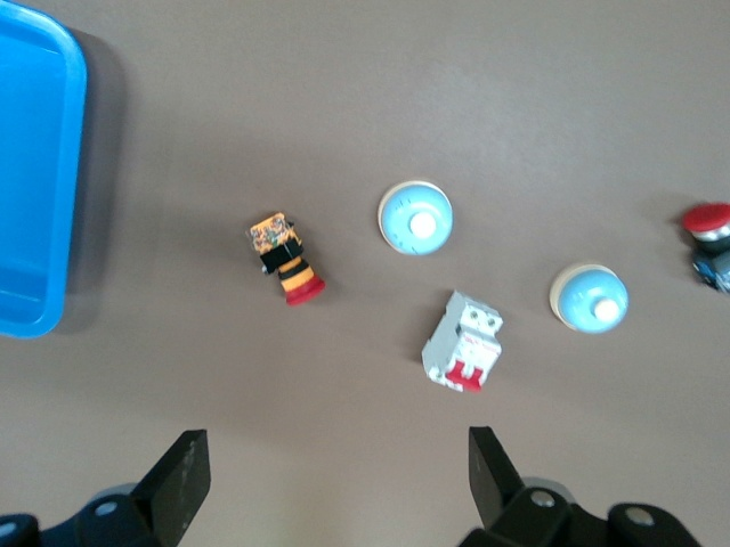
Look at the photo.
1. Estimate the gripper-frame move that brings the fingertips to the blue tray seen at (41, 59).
left by 9.5 in; up by 8.1 in; forward by 8.1 in
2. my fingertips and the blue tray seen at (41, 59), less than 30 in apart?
yes
